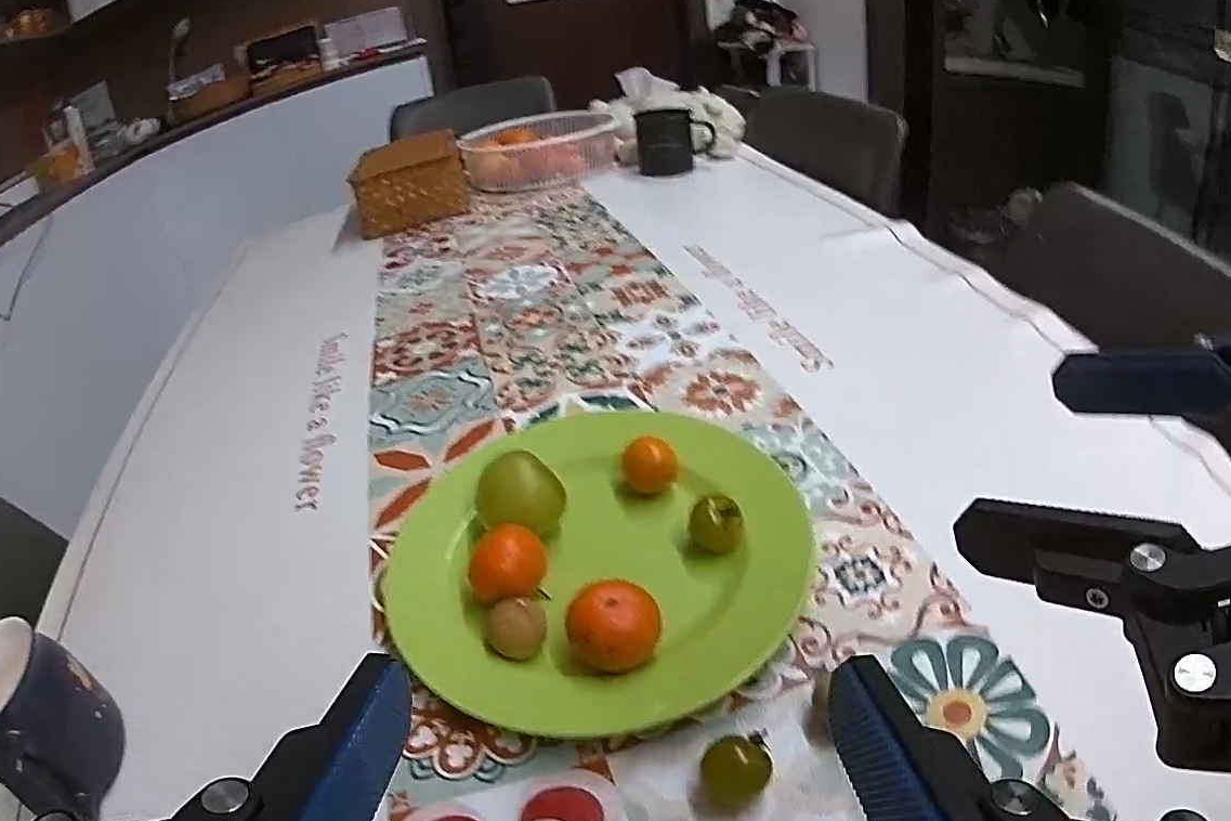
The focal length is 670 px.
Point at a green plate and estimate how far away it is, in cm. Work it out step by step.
Pixel: (732, 606)
Edges: (391, 631), (809, 517)
Span in the image = √((809 - 391)² + (631 - 517)²) = 433 px
Actual span ≈ 21.3 cm
Distance from the camera = focal length × actual span / span in the image = 670 × 21.3 / 433 = 33.0 cm
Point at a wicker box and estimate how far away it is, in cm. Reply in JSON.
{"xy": [407, 180], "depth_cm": 80.6}
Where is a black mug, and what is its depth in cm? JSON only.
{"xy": [666, 131], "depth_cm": 84.5}
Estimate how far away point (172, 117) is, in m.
1.472
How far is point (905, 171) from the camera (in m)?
1.790
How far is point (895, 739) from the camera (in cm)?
8.7
